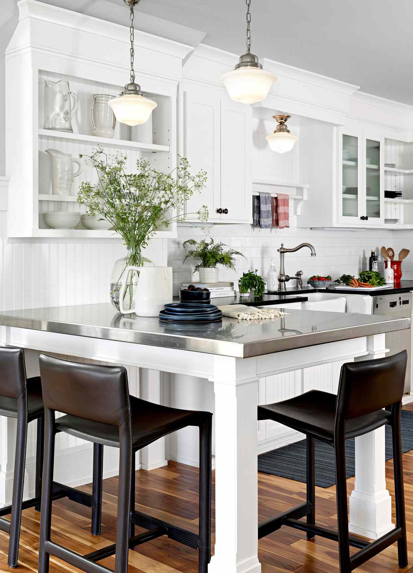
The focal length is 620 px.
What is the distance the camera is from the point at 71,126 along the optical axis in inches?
130

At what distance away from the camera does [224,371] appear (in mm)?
2086

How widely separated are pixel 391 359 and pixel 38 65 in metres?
2.16

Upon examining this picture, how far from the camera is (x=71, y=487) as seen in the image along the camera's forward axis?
326cm

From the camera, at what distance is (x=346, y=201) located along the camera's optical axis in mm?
5484

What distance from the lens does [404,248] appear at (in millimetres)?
6707

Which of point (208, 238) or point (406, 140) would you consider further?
point (406, 140)

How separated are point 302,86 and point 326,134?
0.62m

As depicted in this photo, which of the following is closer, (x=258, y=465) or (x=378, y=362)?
(x=378, y=362)

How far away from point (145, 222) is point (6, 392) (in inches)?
38.7

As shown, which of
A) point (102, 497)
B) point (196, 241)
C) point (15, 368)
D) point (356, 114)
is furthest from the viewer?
point (356, 114)

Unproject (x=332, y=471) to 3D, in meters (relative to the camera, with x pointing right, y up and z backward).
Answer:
(0.74, -1.10, -3.69)

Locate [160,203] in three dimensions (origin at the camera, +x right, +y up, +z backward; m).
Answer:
(-0.21, 0.38, -2.89)

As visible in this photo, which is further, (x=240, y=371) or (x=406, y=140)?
(x=406, y=140)

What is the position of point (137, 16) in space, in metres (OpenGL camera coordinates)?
(-0.38, 1.48, -3.42)

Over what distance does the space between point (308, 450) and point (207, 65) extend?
2.74 metres

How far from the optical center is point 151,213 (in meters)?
2.96

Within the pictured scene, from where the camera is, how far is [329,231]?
5.85m

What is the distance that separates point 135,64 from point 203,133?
2.75 ft

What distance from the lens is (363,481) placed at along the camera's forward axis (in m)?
2.76

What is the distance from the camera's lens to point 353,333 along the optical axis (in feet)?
7.75

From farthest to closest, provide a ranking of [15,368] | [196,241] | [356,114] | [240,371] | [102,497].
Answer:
[356,114] → [196,241] → [102,497] → [15,368] → [240,371]

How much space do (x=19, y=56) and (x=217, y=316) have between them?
1679 mm
